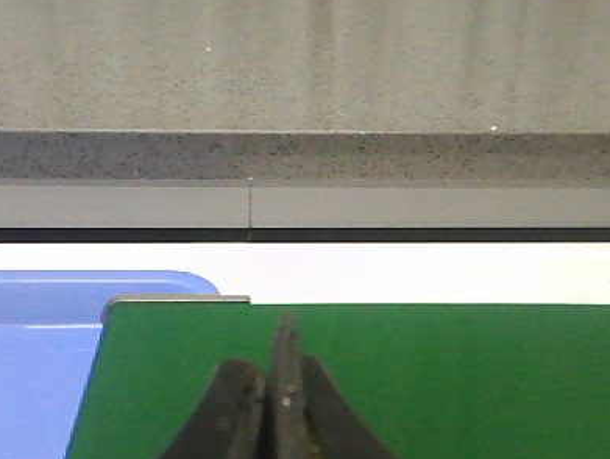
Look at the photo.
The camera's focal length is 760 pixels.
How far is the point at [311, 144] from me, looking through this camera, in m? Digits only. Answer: 0.561
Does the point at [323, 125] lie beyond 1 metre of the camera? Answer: no
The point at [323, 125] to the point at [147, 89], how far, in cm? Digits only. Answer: 15.4
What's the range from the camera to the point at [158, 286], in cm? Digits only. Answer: 49.3
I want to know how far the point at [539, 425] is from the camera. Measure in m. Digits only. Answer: 0.346
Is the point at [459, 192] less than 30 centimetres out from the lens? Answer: no
